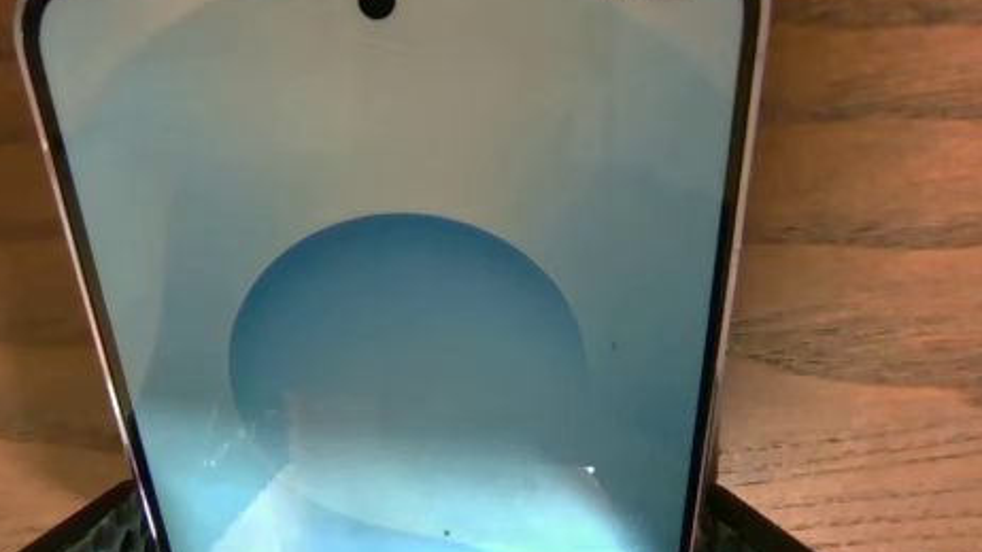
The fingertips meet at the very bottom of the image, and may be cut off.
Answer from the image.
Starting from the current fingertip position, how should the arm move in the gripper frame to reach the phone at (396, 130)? Seen from the gripper's frame, the fingertips reach the phone by moving 0.0 in to the left, 2.2 in up and 0.1 in back.
